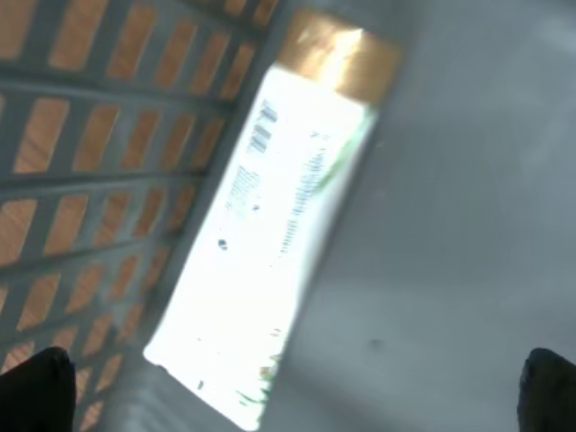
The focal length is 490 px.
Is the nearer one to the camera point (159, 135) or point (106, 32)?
point (106, 32)

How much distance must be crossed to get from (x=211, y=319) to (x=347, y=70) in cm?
14.3

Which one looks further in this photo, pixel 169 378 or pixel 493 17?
pixel 169 378

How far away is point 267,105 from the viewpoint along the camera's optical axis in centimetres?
22.2

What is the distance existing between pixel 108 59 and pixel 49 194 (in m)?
0.054

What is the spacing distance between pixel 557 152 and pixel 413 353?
11.5 cm

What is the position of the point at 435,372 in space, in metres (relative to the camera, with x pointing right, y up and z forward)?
(0.072, -0.076, 0.242)

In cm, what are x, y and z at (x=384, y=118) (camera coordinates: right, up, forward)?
(4.5, 4.6, 22.9)

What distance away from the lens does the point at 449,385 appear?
0.241 meters

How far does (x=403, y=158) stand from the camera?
23.1 cm

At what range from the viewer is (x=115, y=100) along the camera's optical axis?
17.8 cm

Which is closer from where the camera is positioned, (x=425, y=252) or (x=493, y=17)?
(x=493, y=17)

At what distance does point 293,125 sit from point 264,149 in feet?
0.060

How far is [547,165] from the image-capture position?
21.0cm

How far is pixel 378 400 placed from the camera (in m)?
0.255

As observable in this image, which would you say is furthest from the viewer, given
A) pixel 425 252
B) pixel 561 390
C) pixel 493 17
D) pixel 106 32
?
pixel 425 252

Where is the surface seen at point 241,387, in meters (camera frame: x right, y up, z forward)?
(-0.025, -0.092, 0.267)

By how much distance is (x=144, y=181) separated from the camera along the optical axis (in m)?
0.217

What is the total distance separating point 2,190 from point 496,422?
0.233 meters

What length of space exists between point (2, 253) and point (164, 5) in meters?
0.105

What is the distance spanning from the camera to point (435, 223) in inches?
9.08

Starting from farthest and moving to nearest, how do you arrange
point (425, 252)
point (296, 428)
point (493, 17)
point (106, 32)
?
point (296, 428)
point (425, 252)
point (493, 17)
point (106, 32)

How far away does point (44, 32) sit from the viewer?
0.463 ft
